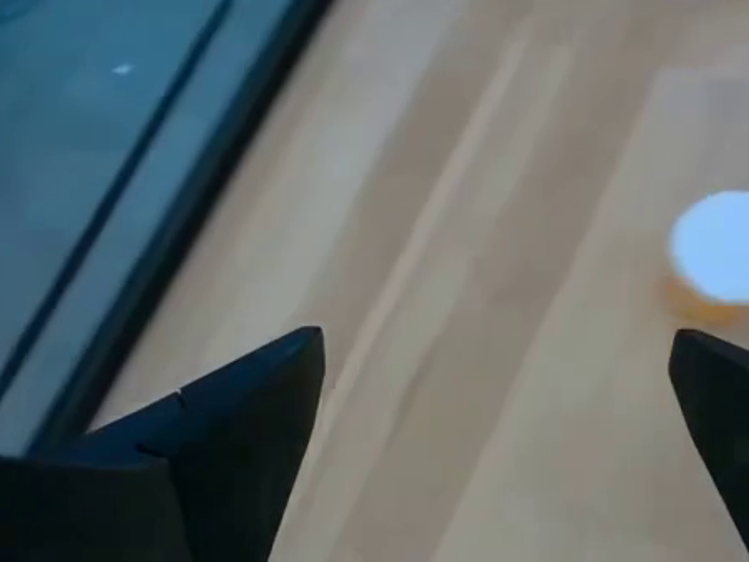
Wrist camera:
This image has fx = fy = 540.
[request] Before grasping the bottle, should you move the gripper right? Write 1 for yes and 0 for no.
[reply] 1
